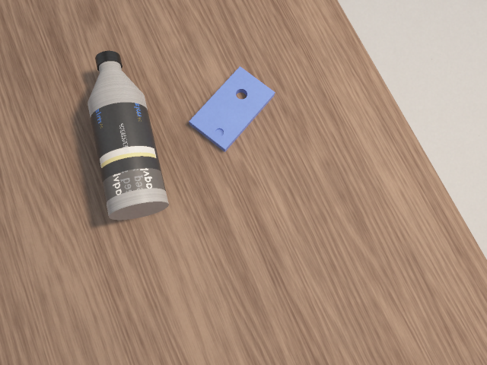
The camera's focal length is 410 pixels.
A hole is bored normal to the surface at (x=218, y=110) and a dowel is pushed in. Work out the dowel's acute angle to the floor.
90°
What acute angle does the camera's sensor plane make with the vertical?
74°
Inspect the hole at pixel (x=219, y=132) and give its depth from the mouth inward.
0.3 centimetres
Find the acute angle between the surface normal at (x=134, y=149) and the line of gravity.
21°
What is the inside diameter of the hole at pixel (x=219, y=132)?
1.1 centimetres
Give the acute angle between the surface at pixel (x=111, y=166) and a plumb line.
62°
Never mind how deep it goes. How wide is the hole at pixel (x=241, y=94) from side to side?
1.5 centimetres
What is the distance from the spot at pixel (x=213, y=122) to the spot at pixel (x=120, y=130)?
12.0 centimetres
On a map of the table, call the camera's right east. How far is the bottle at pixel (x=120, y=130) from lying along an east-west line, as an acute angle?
75°
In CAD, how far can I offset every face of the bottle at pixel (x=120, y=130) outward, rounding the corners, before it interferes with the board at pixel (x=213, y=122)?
4.8 centimetres
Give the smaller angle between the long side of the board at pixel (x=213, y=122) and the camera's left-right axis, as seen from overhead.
51°
